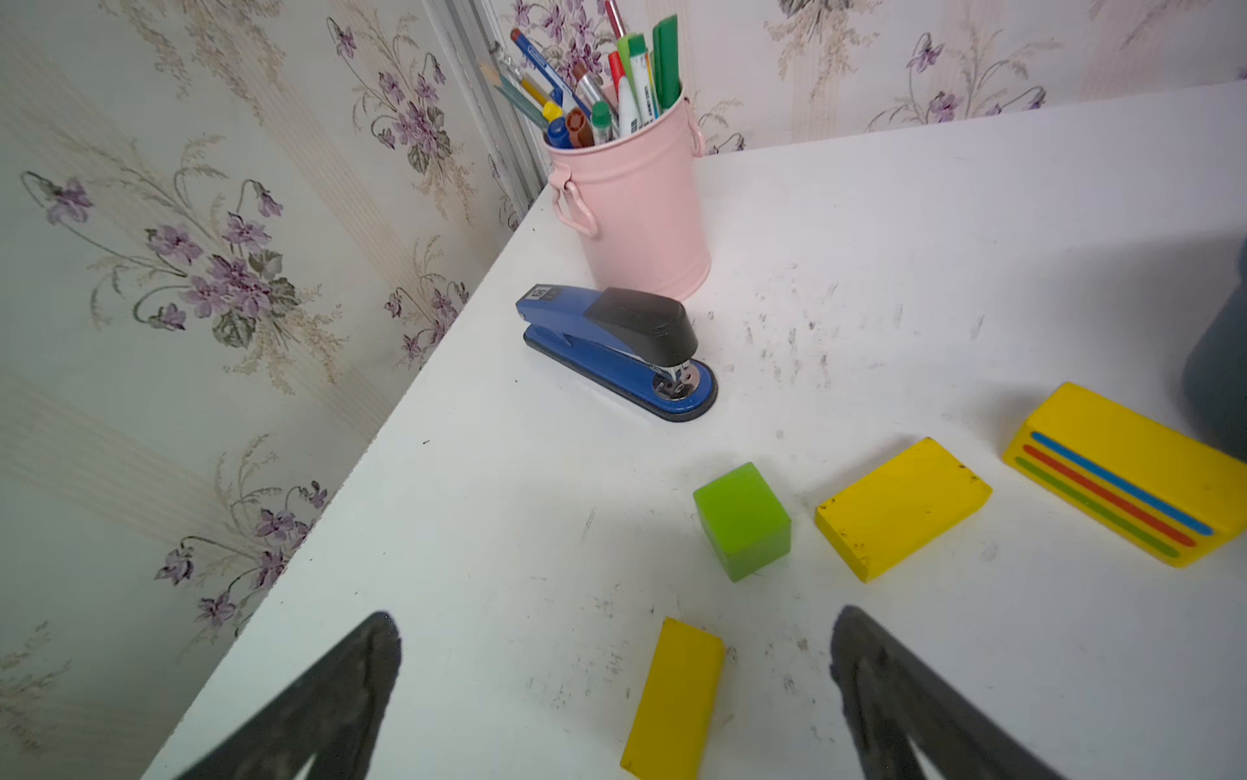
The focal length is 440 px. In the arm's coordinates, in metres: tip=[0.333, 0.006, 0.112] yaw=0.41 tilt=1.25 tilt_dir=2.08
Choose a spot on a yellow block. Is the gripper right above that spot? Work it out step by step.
Yellow block: pixel (675, 697)
Spot straight below the gripper: (688, 710)
Offset right in the picture ≈ -0.004 m
Offset up in the picture ≈ 0.004 m
Picture right, in the arm's axes = (cos(yaw), sin(yaw)) = (cos(0.41), sin(0.41)) = (0.917, 0.399)
Picture up, in the arm's axes = (-sin(yaw), cos(yaw)) = (-0.399, 0.917)
Move = offset right × picture right + offset up × picture up = -0.004 × (0.917, 0.399) + 0.004 × (-0.399, 0.917) = (-0.005, 0.002) m
Goal = tip + move = (0.333, 0.006) + (-0.005, 0.002) = (0.328, 0.008) m
Length of the move = √((-0.005)² + 0.002²) = 0.005 m
Lined up (within 0.02 m)? 0.005 < 0.02, so yes
